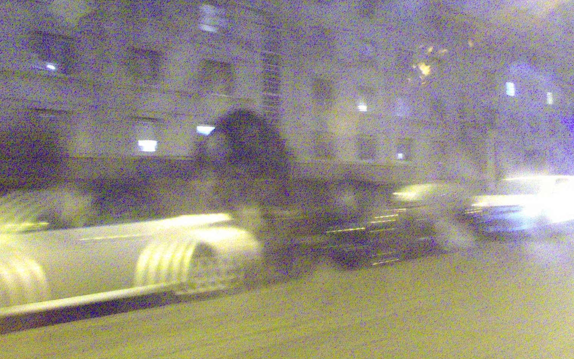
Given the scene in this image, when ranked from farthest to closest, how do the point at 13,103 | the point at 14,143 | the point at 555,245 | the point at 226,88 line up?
the point at 226,88 → the point at 13,103 → the point at 14,143 → the point at 555,245

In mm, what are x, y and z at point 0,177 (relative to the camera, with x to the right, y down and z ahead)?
(-8092, -60, 10270)

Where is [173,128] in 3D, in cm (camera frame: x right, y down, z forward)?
(-539, -231, 1749)

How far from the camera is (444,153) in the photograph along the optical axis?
1124 inches

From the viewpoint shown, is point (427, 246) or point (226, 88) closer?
point (427, 246)

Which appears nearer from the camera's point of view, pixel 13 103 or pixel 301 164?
pixel 13 103

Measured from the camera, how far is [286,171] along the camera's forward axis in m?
13.6

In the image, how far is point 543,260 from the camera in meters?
6.42

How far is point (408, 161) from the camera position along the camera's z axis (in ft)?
87.4

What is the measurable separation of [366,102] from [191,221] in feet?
73.3

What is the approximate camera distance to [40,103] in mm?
14570

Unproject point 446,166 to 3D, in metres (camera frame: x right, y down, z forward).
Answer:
(12.06, -0.94, 28.67)

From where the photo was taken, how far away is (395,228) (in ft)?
21.5

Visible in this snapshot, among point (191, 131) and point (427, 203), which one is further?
point (191, 131)

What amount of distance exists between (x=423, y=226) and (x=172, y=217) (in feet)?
15.2

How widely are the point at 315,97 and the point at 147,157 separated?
10404 mm

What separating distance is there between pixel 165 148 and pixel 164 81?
118 inches

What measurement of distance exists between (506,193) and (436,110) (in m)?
20.4

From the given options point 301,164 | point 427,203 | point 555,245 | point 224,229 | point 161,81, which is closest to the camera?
point 224,229

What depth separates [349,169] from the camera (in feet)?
77.0

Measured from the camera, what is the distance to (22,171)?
10604mm

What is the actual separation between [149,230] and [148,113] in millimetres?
13918

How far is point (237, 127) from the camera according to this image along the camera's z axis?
43.3ft
